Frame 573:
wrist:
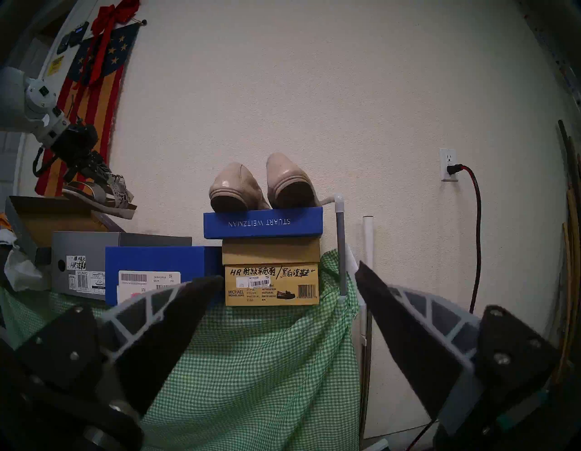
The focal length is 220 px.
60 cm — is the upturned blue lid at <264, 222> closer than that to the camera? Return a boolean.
True

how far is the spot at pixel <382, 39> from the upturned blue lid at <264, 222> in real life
84.6 cm

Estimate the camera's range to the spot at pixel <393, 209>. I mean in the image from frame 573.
66.6 cm

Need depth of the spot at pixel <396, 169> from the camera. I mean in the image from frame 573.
67.1 cm

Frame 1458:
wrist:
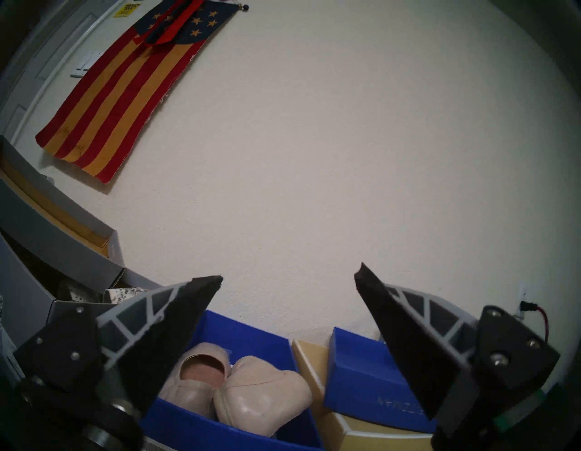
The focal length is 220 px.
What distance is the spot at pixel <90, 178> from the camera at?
48.2 cm

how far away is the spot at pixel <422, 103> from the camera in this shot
58.1 cm

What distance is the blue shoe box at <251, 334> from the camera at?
36.7 cm

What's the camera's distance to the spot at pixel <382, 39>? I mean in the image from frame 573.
68.6 cm

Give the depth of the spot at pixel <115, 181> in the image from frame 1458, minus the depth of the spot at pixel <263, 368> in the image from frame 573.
16.5 cm

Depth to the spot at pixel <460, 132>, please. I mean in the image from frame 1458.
57.2 cm

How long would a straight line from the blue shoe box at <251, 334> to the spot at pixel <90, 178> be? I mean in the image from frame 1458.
54.1 cm

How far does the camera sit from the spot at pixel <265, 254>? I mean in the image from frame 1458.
47.3 cm

